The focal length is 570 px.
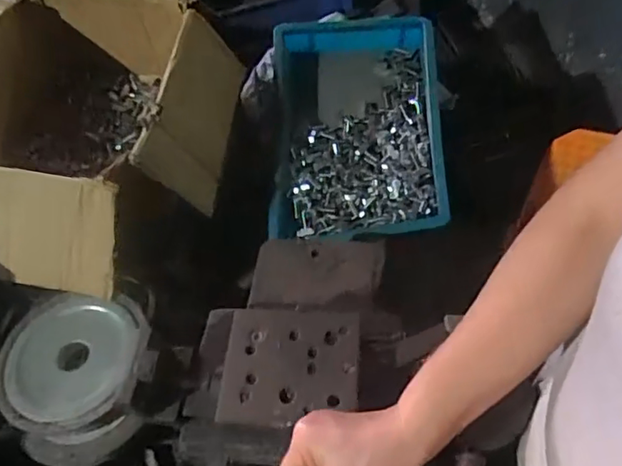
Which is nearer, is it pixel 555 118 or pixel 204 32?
pixel 204 32

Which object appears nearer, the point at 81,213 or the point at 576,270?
the point at 576,270

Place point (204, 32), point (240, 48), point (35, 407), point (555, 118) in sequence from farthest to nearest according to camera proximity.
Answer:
point (555, 118), point (240, 48), point (204, 32), point (35, 407)

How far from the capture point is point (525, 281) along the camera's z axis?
0.366m

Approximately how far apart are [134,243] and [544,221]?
0.543 meters

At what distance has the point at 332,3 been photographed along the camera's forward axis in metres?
1.055

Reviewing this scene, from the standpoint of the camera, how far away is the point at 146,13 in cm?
85.4

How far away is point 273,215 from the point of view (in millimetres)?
814

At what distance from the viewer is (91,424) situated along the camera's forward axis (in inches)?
24.65

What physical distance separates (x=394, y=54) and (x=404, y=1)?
0.393m

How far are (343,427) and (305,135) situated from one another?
564mm

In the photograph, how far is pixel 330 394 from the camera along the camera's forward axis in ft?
1.526

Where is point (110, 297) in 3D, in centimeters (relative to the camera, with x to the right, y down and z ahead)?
(-23.0, 7.3, 69.2)

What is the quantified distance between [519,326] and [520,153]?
1496 mm

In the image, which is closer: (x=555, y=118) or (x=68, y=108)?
(x=68, y=108)

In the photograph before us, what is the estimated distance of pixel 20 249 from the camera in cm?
69.0

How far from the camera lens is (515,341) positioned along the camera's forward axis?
1.211 feet

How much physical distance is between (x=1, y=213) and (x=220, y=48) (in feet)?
1.272

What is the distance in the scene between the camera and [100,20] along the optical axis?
87.8 cm

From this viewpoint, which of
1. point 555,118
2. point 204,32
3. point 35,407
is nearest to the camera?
point 35,407

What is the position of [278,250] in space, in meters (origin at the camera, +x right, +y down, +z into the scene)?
(-0.033, 0.018, 0.634)

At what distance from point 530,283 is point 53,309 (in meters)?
0.554

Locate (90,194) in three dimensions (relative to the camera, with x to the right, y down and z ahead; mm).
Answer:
(-239, -44, 648)
